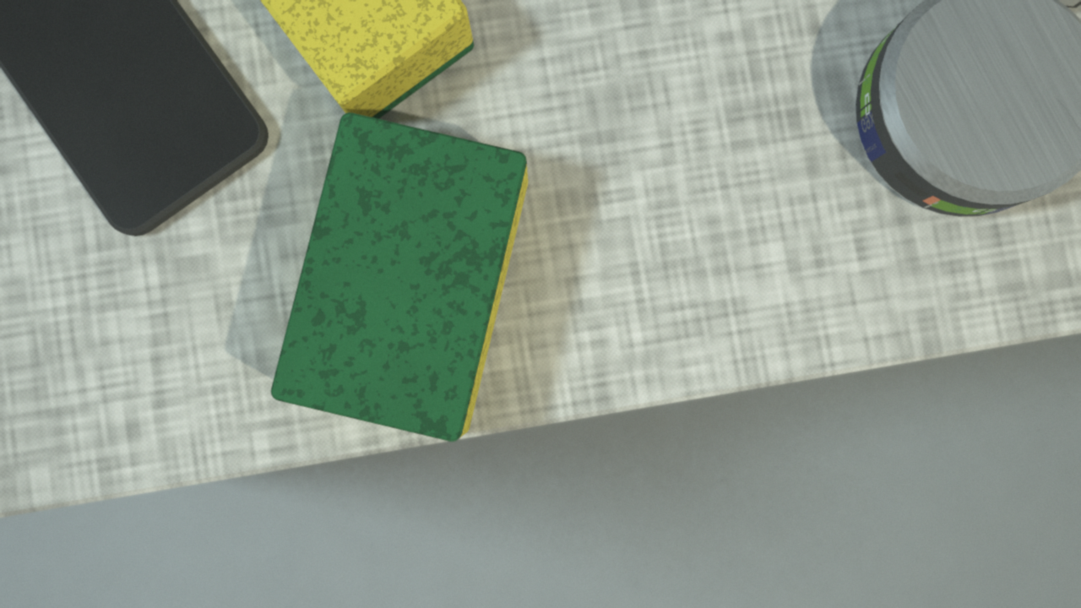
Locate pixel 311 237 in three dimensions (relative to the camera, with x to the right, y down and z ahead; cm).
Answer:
(-8.2, -2.4, 32.5)

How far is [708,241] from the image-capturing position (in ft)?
1.197

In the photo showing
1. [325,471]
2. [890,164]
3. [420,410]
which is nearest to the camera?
[420,410]

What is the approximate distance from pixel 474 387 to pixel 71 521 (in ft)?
3.780

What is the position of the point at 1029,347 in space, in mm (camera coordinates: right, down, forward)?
(684, 61, 1278)

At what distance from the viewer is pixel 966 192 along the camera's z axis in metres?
0.333

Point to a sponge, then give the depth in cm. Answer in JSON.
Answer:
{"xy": [402, 278], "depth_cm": 32.4}

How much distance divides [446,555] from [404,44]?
40.41 inches

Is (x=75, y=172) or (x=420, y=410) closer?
(x=420, y=410)

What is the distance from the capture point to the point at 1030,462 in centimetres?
126.5

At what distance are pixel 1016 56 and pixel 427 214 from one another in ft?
0.730

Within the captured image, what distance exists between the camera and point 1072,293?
36.3 centimetres

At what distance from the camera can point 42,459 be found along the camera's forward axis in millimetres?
358

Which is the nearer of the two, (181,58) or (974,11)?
(974,11)

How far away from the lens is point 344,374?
321mm

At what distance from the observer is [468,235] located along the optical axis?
12.79 inches

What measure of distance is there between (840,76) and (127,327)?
0.302m

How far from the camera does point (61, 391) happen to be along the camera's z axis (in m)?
0.360
